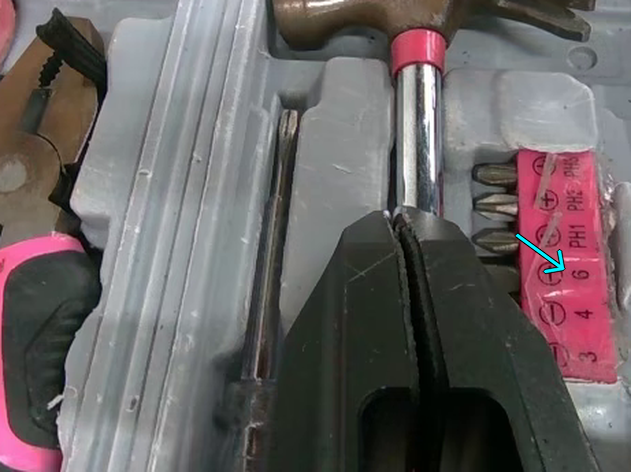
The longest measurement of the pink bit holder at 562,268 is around 4cm.
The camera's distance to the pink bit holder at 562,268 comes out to 10cm.
